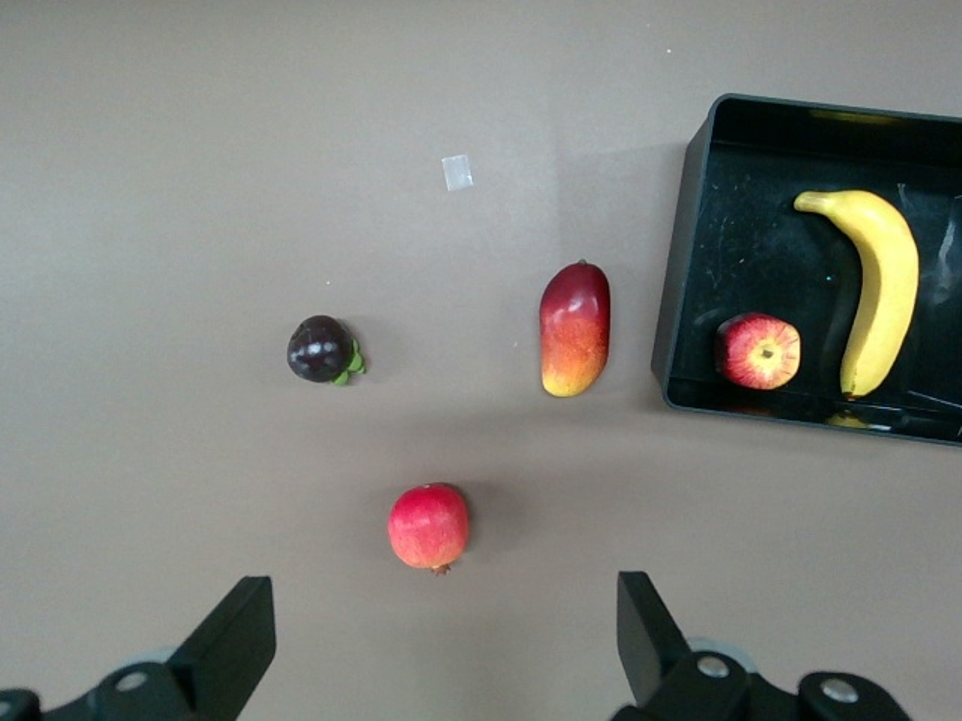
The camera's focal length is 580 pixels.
Relative to where the gripper currently aims, the apple at pixel x=756, y=344 lies 23.8 cm right and 5.2 cm up.
Seen from the wrist camera, the pomegranate is offset from the fingertips by 4.2 cm left.
